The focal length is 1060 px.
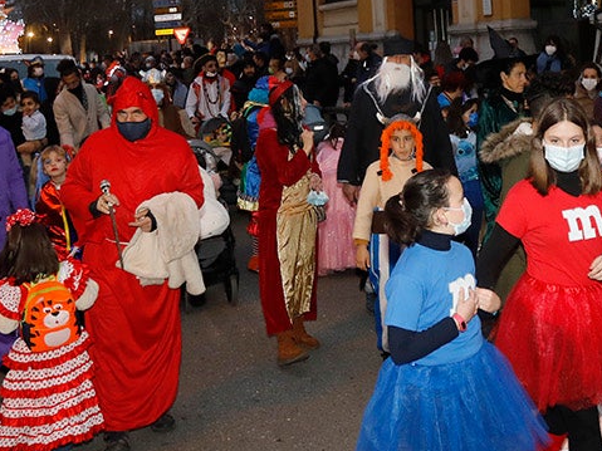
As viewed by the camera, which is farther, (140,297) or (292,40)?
(292,40)

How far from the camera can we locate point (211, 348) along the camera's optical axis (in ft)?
27.8

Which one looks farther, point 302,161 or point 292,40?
point 292,40

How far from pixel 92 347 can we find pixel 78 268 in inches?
17.6

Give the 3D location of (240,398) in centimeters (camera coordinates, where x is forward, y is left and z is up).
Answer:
(707, 38, -114)

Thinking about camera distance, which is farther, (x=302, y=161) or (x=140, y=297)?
(x=302, y=161)

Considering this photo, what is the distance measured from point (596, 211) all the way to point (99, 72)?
3104cm

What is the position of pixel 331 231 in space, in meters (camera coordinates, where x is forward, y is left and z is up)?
(9.94, -0.29, -0.06)

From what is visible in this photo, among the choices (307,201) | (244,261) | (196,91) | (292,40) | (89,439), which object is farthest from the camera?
(292,40)

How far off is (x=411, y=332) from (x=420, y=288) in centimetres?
16

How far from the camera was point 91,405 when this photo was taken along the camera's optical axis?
19.7ft

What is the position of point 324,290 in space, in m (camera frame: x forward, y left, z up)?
(10.25, -0.24, -0.63)

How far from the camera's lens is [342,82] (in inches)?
815

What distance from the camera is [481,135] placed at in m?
8.68

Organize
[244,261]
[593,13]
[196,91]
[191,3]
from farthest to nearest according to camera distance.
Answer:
[191,3], [593,13], [196,91], [244,261]

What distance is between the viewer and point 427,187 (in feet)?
12.3

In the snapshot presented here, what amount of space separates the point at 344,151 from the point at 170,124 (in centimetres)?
893

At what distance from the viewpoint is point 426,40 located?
97.7 ft

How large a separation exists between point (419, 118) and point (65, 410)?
9.81ft

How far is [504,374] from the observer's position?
380cm

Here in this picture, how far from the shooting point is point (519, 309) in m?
4.34

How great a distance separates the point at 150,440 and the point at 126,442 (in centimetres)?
27

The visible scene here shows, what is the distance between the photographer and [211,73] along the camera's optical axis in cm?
1770
